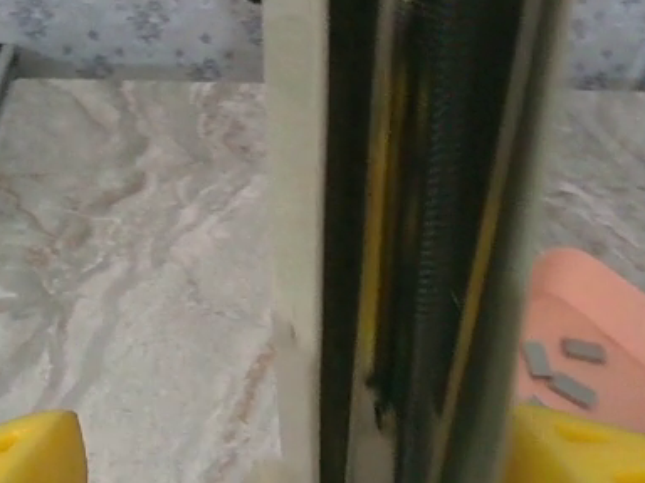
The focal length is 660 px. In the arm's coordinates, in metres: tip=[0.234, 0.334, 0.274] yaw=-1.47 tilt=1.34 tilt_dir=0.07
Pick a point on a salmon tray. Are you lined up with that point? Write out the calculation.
Salmon tray: at (640, 312)
Spot straight below the gripper: (286, 439)
Offset right in the image: about 0.260 m
Offset up in the image: about 0.227 m
Image right, in the arm's axes = (cos(yaw), sin(yaw)) = (cos(-1.47), sin(-1.47)) = (0.101, -0.995)
Image up, in the arm's axes = (-sin(yaw), cos(yaw)) = (0.995, 0.101)
Move = offset right * image right + offset up * image up = 0.260 * (0.101, -0.995) + 0.227 * (0.995, 0.101) = (0.252, -0.236) m
Goal = tip + move = (0.234, 0.334) + (0.252, -0.236) = (0.486, 0.098) m
Length of the move = sqrt(0.252^2 + (-0.236)^2) = 0.345 m
Lined up (within 0.02 m)? 0.345 >= 0.02, so no
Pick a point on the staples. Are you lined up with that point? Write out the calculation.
Staples: at (575, 391)
Spot straight below the gripper: (286, 439)
Offset right in the image: about 0.213 m
Offset up in the image: about 0.187 m
Image right, in the arm's axes = (cos(yaw), sin(yaw)) = (cos(-1.47), sin(-1.47)) = (0.101, -0.995)
Image up, in the arm's axes = (-sin(yaw), cos(yaw)) = (0.995, 0.101)
Move = offset right * image right + offset up * image up = 0.213 * (0.101, -0.995) + 0.187 * (0.995, 0.101) = (0.208, -0.193) m
Goal = tip + move = (0.234, 0.334) + (0.208, -0.193) = (0.442, 0.141) m
Length of the move = sqrt(0.208^2 + (-0.193)^2) = 0.284 m
Lined up (within 0.02 m)? 0.284 >= 0.02, so no
